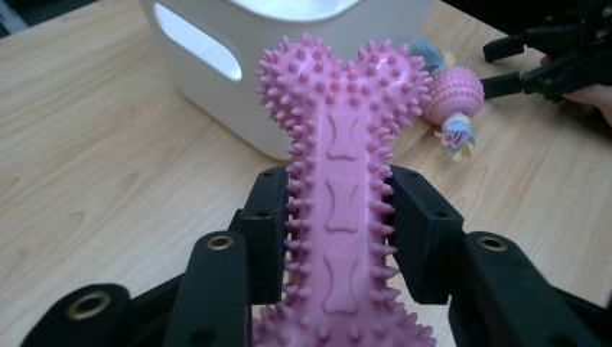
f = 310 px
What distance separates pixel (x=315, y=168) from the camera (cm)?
9.0 cm.

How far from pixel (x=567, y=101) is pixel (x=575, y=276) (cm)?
22.0 cm.

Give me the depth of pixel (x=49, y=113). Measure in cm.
28.9 cm.

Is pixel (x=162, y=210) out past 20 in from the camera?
No.

